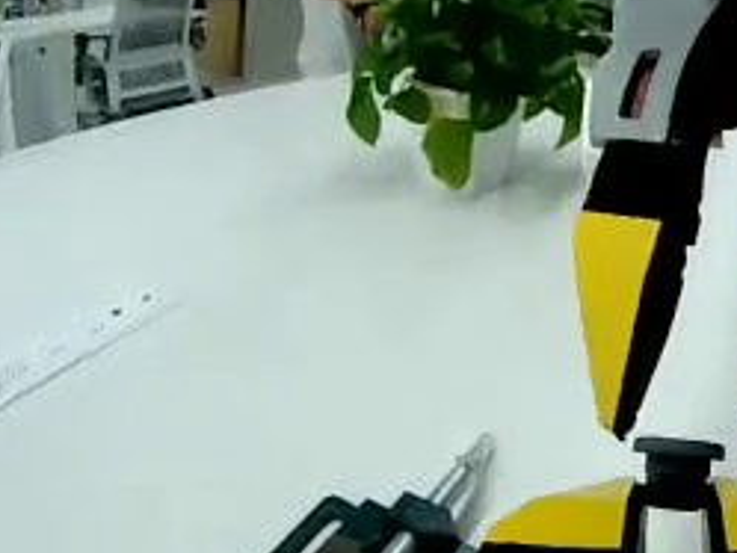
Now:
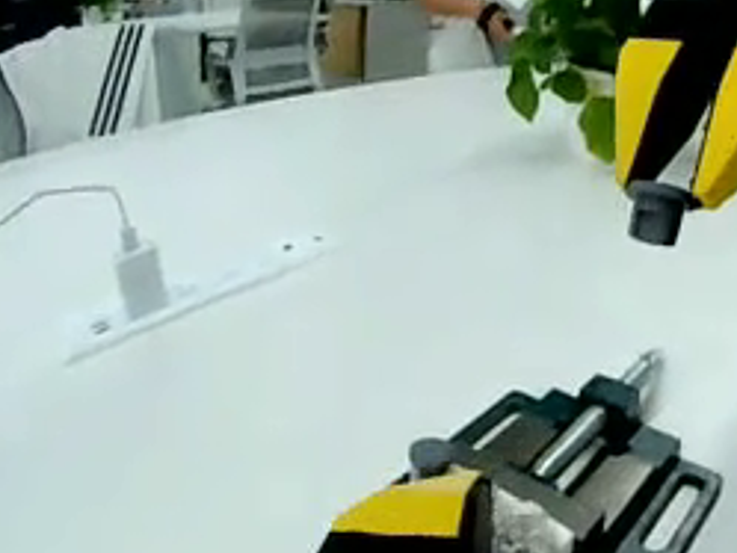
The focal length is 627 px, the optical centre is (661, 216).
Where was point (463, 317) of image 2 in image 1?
[286, 396]
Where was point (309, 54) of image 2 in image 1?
[184, 52]
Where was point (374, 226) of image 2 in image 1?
[206, 278]
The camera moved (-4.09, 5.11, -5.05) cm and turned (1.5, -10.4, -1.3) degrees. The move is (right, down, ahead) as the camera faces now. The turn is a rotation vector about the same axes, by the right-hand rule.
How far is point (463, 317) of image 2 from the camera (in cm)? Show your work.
Match in image 1: (286, 396)
Lens distortion: too large to triangulate
Depth by eye ≈ 44.3 cm
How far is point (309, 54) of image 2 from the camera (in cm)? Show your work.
Match in image 1: (184, 52)
Lens distortion: too large to triangulate
Depth by eye ≈ 292.9 cm
